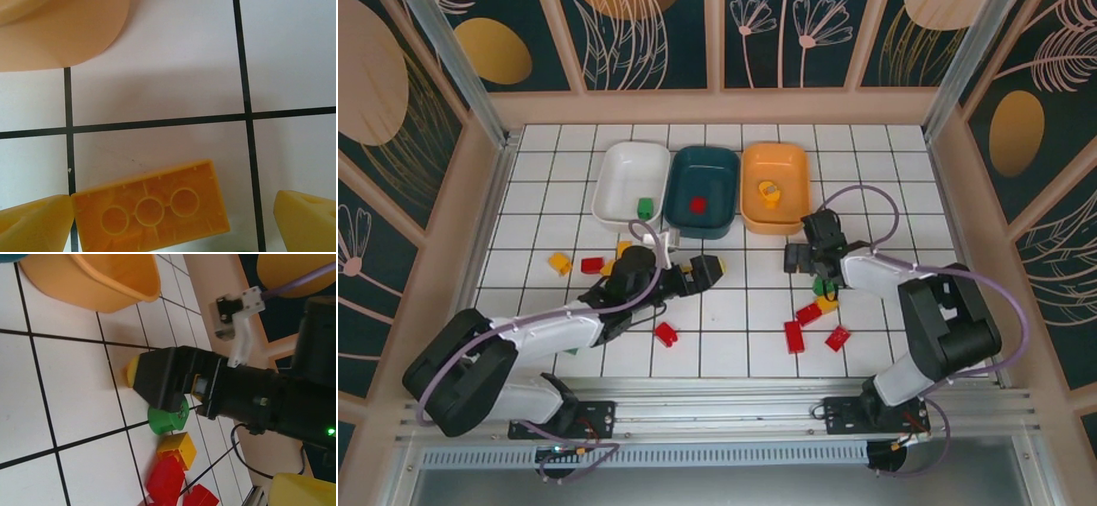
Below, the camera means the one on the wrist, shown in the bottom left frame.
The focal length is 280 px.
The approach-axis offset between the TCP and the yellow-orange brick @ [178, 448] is 8 inches.
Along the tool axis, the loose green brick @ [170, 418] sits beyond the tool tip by 8 inches.
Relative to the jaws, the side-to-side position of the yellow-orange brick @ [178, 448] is 2 inches right.
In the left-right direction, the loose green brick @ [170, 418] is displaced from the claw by 2 inches right.
